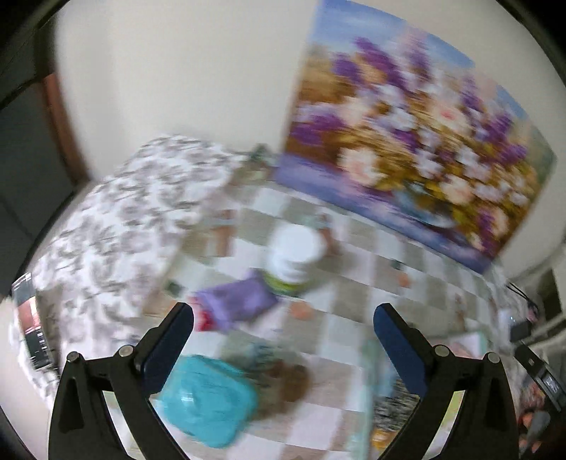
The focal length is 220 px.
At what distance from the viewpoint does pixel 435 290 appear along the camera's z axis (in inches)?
13.39

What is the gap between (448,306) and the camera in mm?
322

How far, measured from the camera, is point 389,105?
272 mm

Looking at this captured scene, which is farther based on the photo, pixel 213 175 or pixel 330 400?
pixel 213 175

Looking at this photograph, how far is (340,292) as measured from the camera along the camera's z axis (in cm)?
32.0

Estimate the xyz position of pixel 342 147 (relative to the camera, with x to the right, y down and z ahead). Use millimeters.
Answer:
(108, -168, 347)

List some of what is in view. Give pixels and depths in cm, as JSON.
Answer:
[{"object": "grey-patterned cloth", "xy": [117, 234], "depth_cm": 31.3}, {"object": "teal wipes pack", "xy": [209, 400], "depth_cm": 14.5}, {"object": "purple pouch", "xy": [241, 301], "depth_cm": 26.5}, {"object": "white jar", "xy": [294, 258], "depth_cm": 22.3}]

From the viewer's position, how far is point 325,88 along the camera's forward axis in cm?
28.8

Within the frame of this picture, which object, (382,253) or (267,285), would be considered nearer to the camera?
(267,285)

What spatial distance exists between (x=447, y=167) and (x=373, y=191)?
0.526ft

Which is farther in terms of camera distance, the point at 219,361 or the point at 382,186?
the point at 382,186

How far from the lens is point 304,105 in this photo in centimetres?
31.8

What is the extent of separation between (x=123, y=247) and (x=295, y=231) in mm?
295

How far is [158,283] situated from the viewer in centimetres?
26.5

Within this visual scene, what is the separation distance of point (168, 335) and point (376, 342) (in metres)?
0.294

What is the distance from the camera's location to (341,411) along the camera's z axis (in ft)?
0.717

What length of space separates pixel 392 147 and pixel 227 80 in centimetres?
37.3

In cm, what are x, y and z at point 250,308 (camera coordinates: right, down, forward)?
(-3.9, 8.3, 26.7)
